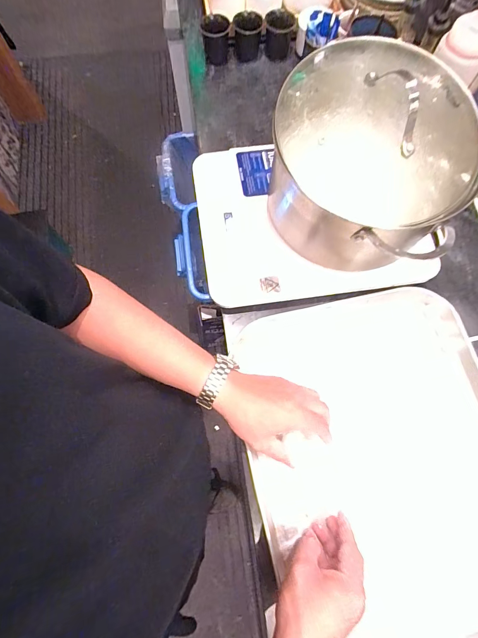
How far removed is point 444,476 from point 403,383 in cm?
14.3

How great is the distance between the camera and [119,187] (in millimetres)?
1808

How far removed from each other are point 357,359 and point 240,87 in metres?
0.575

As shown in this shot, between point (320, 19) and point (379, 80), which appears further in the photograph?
point (320, 19)

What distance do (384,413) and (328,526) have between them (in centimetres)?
19.3

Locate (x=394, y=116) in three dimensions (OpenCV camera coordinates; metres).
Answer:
(0.183, -0.235, 0.381)

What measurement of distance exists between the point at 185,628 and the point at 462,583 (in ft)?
1.268

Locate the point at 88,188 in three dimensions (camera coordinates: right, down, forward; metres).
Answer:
(-0.850, -0.728, 1.806)

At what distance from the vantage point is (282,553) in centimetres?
37.3

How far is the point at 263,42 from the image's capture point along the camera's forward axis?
0.669 meters

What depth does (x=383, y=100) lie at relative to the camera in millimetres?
378

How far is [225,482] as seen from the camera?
1192mm

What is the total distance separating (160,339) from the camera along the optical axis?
0.365m

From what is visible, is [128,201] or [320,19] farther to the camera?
[128,201]

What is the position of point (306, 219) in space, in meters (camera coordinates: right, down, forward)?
(0.090, -0.129, 0.421)

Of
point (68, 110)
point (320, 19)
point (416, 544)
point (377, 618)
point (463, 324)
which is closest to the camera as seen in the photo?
point (377, 618)

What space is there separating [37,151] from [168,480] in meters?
2.072

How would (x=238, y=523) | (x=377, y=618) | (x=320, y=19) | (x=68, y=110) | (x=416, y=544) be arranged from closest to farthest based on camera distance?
1. (x=377, y=618)
2. (x=416, y=544)
3. (x=320, y=19)
4. (x=238, y=523)
5. (x=68, y=110)

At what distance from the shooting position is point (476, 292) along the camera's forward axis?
514 millimetres

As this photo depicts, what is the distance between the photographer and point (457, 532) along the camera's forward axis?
0.414 metres

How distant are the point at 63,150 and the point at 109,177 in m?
0.279

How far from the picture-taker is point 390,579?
0.398 m

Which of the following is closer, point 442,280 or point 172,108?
point 442,280
